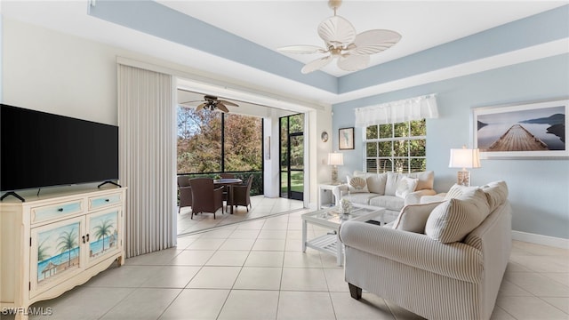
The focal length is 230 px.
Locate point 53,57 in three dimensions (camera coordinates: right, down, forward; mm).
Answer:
(-2311, -1029, 2338)

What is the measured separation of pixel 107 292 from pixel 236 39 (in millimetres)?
3211

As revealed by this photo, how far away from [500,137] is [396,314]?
3196 mm

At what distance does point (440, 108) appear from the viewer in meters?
4.01

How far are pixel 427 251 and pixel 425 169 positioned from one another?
10.8ft

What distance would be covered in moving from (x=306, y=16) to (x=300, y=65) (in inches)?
52.2

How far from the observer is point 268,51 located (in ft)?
11.9

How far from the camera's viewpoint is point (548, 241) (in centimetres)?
307

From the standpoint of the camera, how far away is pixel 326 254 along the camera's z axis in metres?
2.86

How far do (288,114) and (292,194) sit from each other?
2.38 meters

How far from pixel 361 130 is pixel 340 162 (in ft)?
2.76

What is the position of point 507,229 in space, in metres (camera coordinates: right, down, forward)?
(2.15, 0.67, 2.25)

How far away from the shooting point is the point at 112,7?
2.26 metres

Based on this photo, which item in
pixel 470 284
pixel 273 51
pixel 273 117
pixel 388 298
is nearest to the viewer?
pixel 470 284

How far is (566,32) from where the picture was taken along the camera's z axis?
256 centimetres

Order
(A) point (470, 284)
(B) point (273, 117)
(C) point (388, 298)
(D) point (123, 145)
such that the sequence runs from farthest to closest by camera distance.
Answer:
(B) point (273, 117), (D) point (123, 145), (C) point (388, 298), (A) point (470, 284)

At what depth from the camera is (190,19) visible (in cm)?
280

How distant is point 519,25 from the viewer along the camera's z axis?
111 inches

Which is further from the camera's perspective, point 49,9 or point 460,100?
point 460,100

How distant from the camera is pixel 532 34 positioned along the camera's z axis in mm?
2748

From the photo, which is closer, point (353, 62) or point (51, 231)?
point (51, 231)

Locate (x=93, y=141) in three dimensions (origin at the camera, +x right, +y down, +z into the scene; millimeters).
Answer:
(-1903, -182, 2328)
